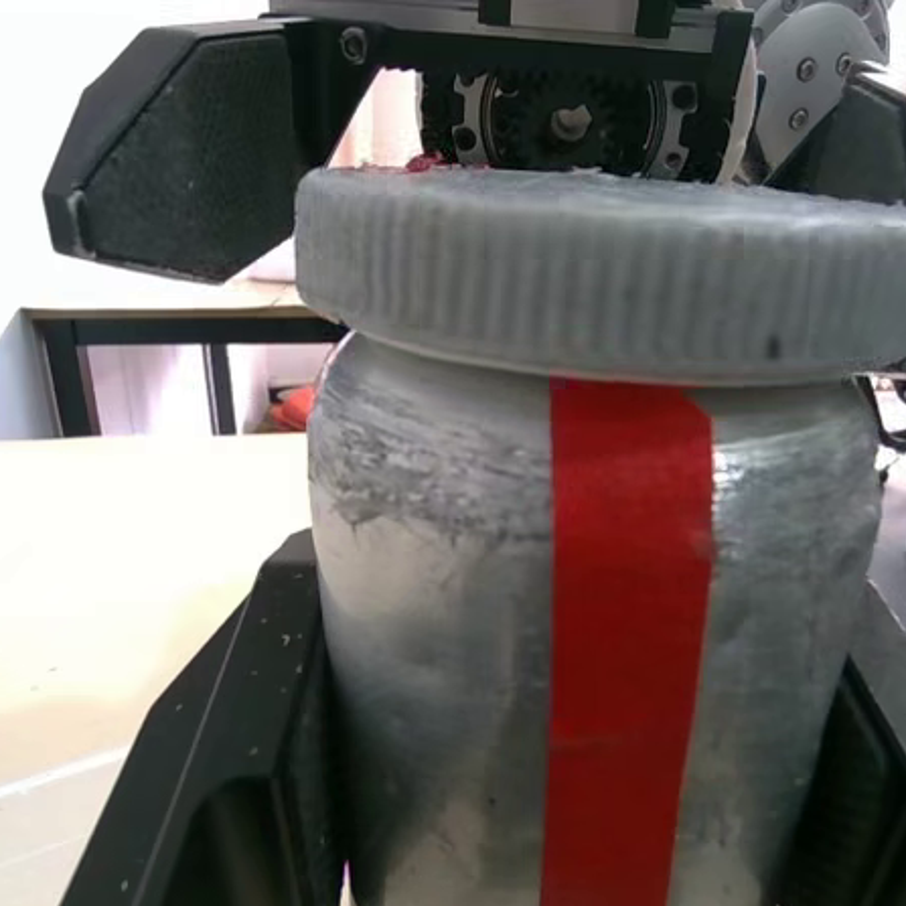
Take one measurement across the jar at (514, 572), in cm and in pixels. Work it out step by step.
True span ≈ 4.3 cm
Edge pixels: (319, 572), (864, 572)
Span in the image = 864 - 319 = 545 px
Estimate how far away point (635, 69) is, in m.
0.121
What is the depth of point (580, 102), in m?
0.126
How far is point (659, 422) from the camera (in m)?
0.055
